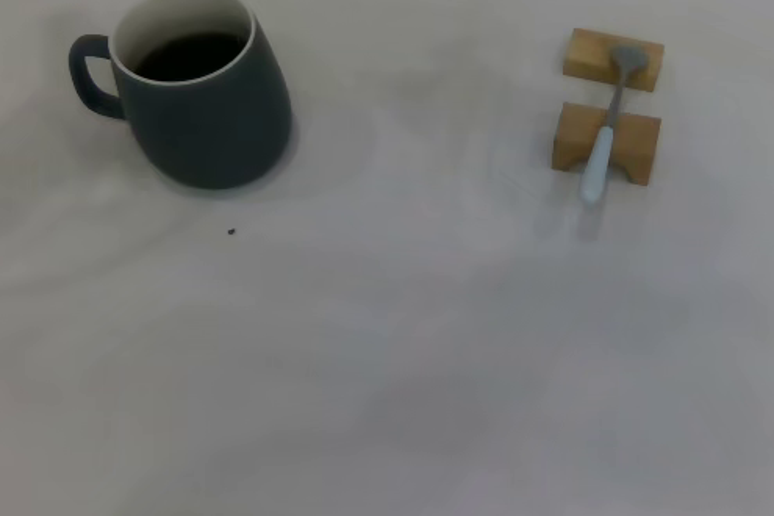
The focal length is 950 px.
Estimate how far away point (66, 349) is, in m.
0.517
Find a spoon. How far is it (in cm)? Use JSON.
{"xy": [629, 58], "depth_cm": 60.4}
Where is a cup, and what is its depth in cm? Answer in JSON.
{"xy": [211, 129], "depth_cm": 53.3}
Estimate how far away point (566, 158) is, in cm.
57.8
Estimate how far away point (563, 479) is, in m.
0.485
